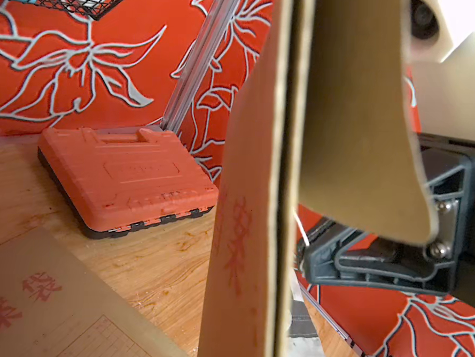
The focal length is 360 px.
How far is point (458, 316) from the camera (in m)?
0.688
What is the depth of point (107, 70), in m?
0.670
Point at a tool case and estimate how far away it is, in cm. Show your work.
Location: (125, 175)
Endpoints: (57, 181), (209, 177)
Apparent span = √((209 - 57)² + (181 - 177)²) = 152 px
True span ≈ 27.2 cm
Depth = focal length · true span / apparent span = 360 · 27.2 / 152 = 64.4 cm
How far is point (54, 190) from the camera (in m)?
0.570
